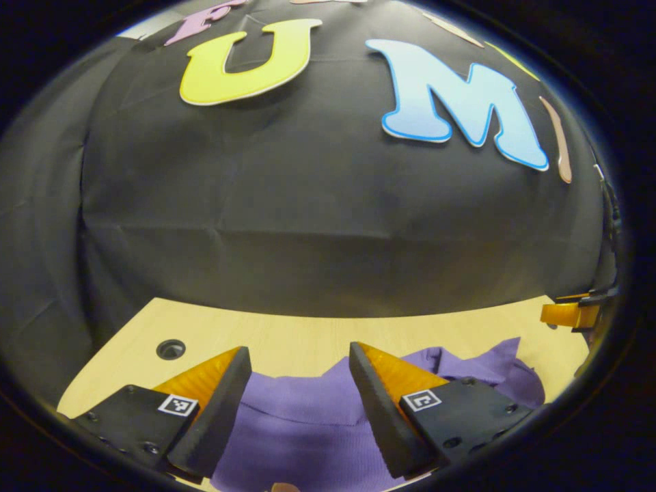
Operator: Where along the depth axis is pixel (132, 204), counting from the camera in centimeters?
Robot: 38.2 centimeters.
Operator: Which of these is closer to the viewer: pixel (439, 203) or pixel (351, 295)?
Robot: Pixel (439, 203).
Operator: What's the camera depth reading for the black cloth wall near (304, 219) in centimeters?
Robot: 37.8 centimeters.
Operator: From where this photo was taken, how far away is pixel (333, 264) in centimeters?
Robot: 40.4 centimeters.
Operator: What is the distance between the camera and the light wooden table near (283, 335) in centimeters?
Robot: 37.0 centimeters.
